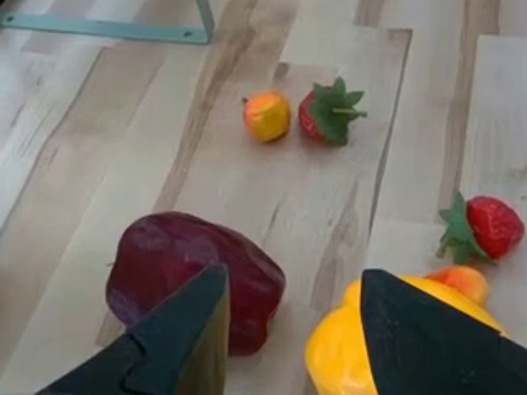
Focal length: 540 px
> Suppose the maroon fruit at (170, 246) stays put and the yellow fruit at (265, 116) gets nudged toward it. Seen from the camera, does the yellow fruit at (265, 116) slide left or right?
Left
> From the camera's perspective, should a hand pushing the maroon fruit at (170, 246) sideways away from the gripper start on its right or left side?
Right
> If a horizontal line sweeps down the photo from its top edge, which would it touch first, the yellow pepper at (335, 354) or the maroon fruit at (170, 246)?
The maroon fruit
> Which is nearer to bumping into the top border of the picture: the yellow fruit at (265, 116) or the yellow pepper at (335, 354)?
The yellow fruit
> When painting this scene from back to front, would the yellow pepper at (335, 354) be painted after the yellow fruit at (265, 116)?
Yes
> Reading the picture as a north-up map, is the yellow fruit at (265, 116) further south than the maroon fruit at (170, 246)?
No
